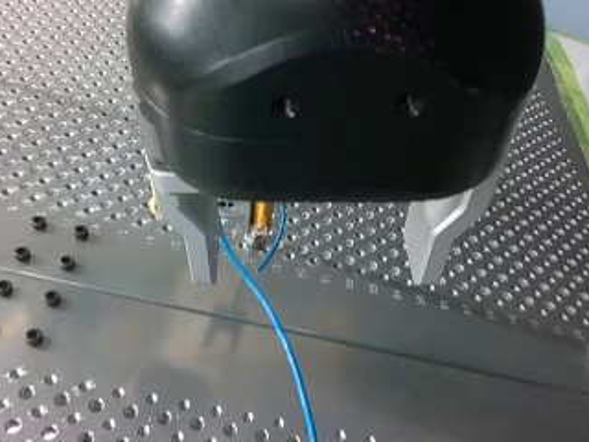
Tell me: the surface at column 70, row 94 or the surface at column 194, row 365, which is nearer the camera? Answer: the surface at column 194, row 365
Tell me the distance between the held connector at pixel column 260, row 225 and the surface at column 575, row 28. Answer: 86.9 centimetres
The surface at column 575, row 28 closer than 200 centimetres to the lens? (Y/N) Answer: Y
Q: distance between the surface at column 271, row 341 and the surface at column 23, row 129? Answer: 27.9 centimetres
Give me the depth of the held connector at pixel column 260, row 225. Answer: 45.3 centimetres
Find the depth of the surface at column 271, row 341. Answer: 37.5 centimetres
